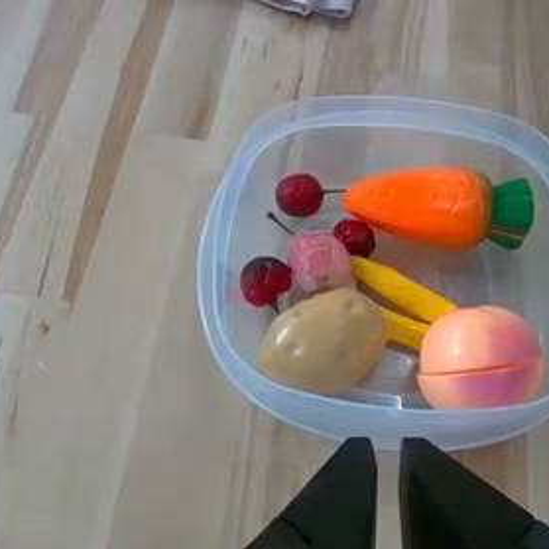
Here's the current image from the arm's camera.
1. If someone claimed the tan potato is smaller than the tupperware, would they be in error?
no
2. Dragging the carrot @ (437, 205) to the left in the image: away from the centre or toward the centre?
toward the centre
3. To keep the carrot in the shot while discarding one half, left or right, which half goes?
left
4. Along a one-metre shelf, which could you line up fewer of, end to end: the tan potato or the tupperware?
the tupperware
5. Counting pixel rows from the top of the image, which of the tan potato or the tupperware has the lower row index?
the tupperware
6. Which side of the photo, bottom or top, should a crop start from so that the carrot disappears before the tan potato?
top
